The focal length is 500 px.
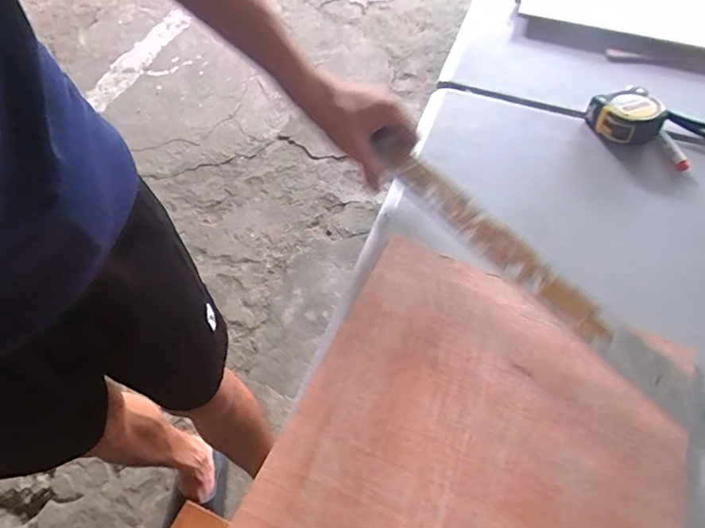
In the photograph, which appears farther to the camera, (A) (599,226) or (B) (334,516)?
(A) (599,226)

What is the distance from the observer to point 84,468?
3.545 feet

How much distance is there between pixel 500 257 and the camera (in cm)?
42.1

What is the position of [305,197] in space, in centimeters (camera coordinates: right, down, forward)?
(-14.5, -20.7, 156.0)

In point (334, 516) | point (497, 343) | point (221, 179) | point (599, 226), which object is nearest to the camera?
point (334, 516)

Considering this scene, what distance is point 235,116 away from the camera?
1.79 m

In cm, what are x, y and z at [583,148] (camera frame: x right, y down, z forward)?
(26.8, -13.4, 58.3)

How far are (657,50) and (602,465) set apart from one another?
551mm

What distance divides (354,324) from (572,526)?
0.22m

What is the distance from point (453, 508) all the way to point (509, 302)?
186 mm

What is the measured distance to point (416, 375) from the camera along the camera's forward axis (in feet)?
1.35

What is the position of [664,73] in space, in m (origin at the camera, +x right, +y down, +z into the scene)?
(0.415, -0.254, 0.670)

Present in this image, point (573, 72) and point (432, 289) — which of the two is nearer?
point (432, 289)

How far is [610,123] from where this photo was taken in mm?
572

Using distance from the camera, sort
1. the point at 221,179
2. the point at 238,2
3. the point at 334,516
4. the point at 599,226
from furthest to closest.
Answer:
the point at 221,179, the point at 599,226, the point at 238,2, the point at 334,516

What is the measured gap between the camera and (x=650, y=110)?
55.9 cm

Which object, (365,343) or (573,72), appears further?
(573,72)

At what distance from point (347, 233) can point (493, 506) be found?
3.878 feet

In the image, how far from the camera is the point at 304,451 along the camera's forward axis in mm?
371

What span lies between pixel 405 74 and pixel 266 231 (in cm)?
91.9

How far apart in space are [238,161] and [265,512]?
143.2 centimetres

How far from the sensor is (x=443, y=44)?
207.6 centimetres

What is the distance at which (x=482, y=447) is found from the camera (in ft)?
1.23
